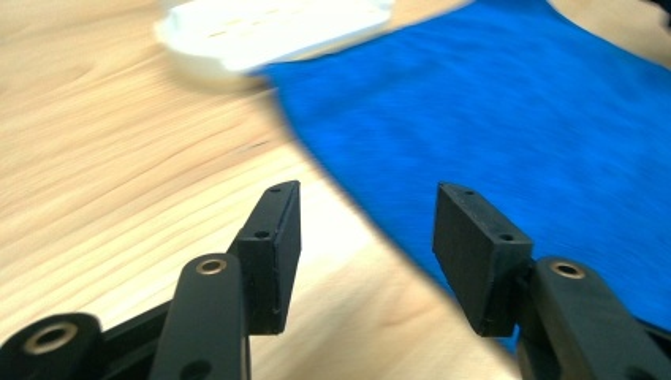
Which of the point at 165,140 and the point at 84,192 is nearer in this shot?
the point at 84,192

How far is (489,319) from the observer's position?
0.248 ft

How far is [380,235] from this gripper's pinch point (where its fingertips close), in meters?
0.062

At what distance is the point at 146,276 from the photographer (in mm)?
151

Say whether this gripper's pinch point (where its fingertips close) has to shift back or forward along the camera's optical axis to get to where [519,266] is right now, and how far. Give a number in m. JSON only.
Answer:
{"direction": "back", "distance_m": 0.042}

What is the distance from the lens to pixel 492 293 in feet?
0.241

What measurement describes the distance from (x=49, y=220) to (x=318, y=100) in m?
0.158

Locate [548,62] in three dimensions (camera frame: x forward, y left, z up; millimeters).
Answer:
(281, -175, 106)

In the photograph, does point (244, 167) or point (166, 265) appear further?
point (244, 167)

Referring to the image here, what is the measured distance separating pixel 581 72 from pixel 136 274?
340 millimetres

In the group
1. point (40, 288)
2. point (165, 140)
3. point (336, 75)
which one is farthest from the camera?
point (336, 75)

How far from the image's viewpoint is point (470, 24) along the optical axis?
0.308 metres

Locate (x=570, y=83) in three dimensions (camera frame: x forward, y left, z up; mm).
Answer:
(266, -183, 84)

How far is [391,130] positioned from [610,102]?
0.580 feet

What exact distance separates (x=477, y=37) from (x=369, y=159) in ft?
0.593

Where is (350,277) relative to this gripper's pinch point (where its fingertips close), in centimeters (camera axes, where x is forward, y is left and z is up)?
(4.4, 0.3, -3.3)

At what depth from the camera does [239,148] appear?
202mm

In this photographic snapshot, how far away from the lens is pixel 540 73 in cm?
27.1

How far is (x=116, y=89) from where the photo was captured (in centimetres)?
22.4

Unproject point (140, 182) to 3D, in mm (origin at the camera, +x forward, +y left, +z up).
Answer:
(179, 102, 4)

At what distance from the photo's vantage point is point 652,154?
224mm

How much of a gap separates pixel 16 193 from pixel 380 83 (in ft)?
0.718

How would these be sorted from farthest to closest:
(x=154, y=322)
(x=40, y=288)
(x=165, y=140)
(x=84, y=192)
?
1. (x=165, y=140)
2. (x=84, y=192)
3. (x=40, y=288)
4. (x=154, y=322)

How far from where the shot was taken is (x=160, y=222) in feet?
0.549

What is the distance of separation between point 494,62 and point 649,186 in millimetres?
136

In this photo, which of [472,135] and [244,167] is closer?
[244,167]

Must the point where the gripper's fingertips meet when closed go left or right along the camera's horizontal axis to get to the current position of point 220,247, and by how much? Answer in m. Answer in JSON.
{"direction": "left", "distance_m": 0.064}
